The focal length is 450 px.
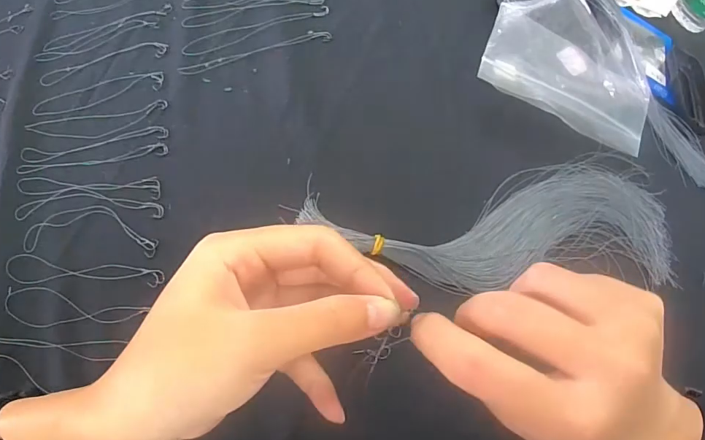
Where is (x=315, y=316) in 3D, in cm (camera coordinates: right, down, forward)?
(-1.2, 3.2, 14.4)

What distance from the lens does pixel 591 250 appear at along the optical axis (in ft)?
1.03

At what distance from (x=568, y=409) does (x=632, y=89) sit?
0.33 metres

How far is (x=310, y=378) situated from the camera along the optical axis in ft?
0.59

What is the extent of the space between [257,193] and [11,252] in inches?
7.76

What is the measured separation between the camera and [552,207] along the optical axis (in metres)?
0.32

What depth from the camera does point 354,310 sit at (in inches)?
6.02

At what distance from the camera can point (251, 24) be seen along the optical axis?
0.36 m

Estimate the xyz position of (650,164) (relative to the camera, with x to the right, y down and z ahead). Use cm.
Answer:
(27.7, -4.9, 34.9)

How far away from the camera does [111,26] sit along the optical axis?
0.34 meters

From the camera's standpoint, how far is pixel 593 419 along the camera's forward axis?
4.56 inches

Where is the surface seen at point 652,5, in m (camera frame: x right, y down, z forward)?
(0.371, -0.261, 0.413)

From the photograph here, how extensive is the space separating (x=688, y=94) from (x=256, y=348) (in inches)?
19.96

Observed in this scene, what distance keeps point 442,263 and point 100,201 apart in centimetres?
24.6

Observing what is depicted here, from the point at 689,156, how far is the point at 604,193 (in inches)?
5.17

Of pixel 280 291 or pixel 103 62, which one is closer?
pixel 280 291

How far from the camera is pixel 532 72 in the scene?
1.073ft

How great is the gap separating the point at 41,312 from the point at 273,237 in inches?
8.61

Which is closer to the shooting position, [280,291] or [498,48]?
[280,291]

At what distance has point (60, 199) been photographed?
284 mm
